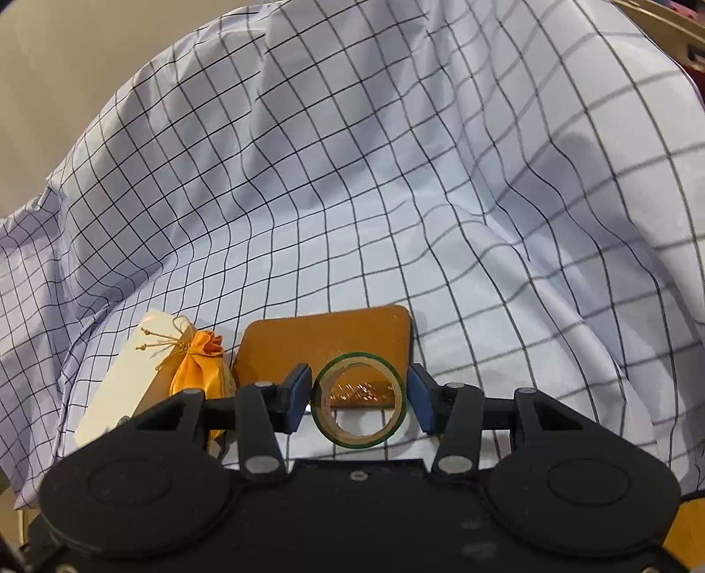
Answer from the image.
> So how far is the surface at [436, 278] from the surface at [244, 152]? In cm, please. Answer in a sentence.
In the real scene, the surface at [436, 278] and the surface at [244, 152] are separated by 27cm, point to point.
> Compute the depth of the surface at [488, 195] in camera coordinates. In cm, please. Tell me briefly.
The camera is separated from the surface at [488, 195] by 28cm.
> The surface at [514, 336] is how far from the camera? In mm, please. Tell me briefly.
The surface at [514, 336] is at a depth of 210mm.
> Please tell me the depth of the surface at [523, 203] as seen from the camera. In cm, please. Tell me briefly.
The surface at [523, 203] appears at a camera distance of 24cm.
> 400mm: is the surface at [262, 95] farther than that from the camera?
No.
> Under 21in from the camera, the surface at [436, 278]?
Yes.
